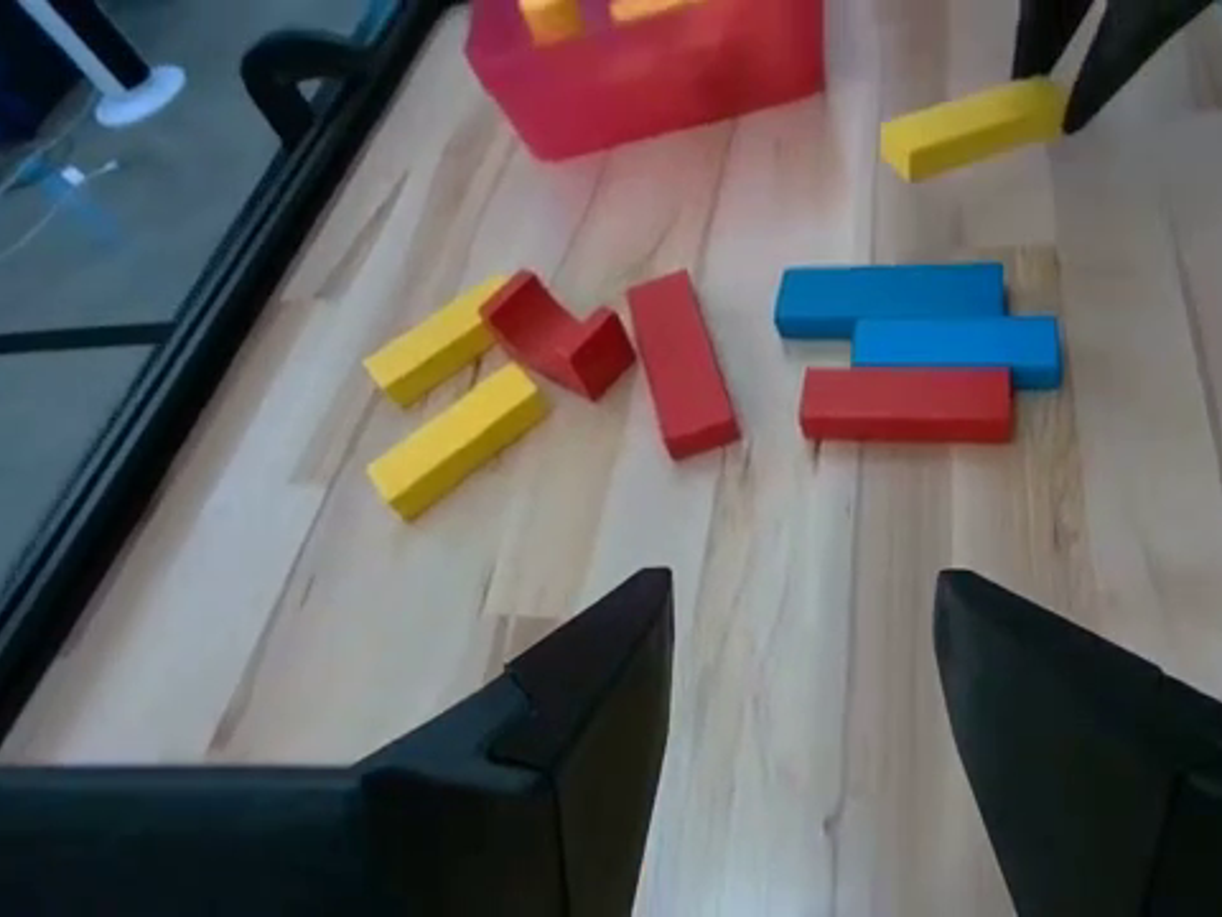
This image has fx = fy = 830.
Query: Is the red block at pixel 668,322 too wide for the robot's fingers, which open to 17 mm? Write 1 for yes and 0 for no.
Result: 1
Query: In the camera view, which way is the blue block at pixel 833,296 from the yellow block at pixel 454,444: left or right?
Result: right
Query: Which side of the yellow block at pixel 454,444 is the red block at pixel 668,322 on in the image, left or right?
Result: right
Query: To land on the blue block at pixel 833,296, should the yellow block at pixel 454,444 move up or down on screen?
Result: up
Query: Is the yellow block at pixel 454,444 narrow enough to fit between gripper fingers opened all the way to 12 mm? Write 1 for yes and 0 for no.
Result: 0
